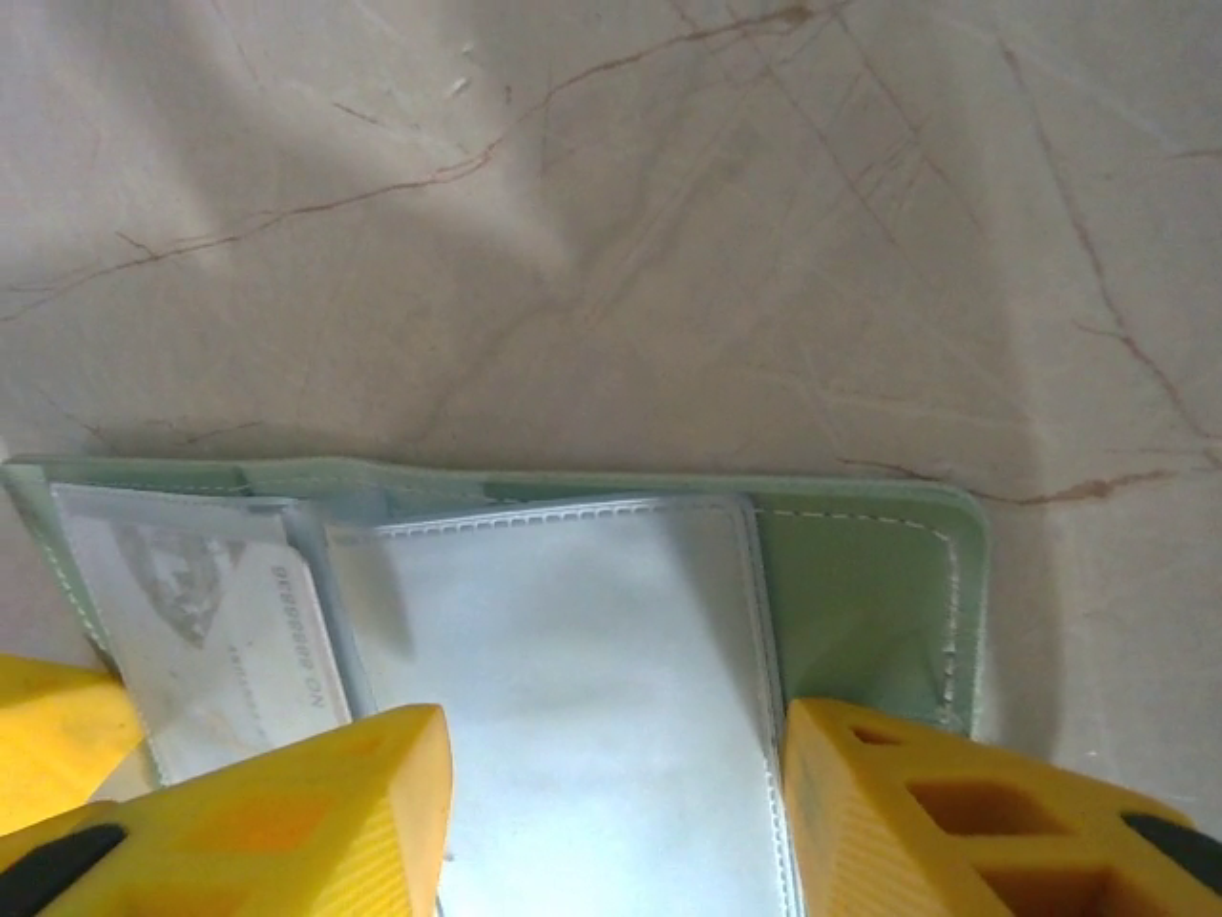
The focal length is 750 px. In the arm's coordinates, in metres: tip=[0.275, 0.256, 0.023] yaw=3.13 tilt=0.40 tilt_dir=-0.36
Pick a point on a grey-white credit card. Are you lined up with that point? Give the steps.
Grey-white credit card: pixel (205, 600)
Going straight down, the gripper lands at: (630, 715)
Offset right in the picture ≈ -0.071 m
Offset up in the picture ≈ 0.004 m
Picture right, in the arm's axes = (cos(yaw), sin(yaw)) = (cos(3.13), sin(3.13)) = (-1.000, 0.012)
Picture up, in the arm's axes = (-sin(yaw), cos(yaw)) = (-0.012, -1.000)
Move = offset right × picture right + offset up × picture up = -0.071 × (-1.000, 0.012) + 0.004 × (-0.012, -1.000) = (0.071, -0.005) m
Target = tip + move = (0.275, 0.256) + (0.071, -0.005) = (0.346, 0.251) m
Length of the move = √(0.071² + (-0.005)²) = 0.071 m
Lined up (within 0.02 m)? 0.071 ≥ 0.02, so no
